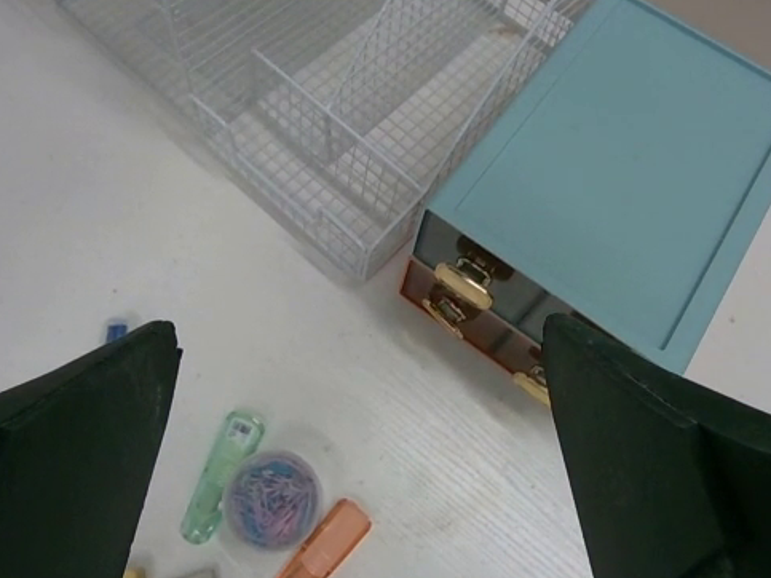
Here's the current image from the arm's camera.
- Q: distance between the teal box at column 610, row 203 and the green highlighter at column 238, row 439? Report lengths in mm.
- About 281 millimetres, straight-line.
- the teal box how wide
Report lengths in mm.
- Roughly 159 millimetres.
- In this image, which is closer: the teal box or the green highlighter at column 238, row 439?
- The nearer one is the teal box.
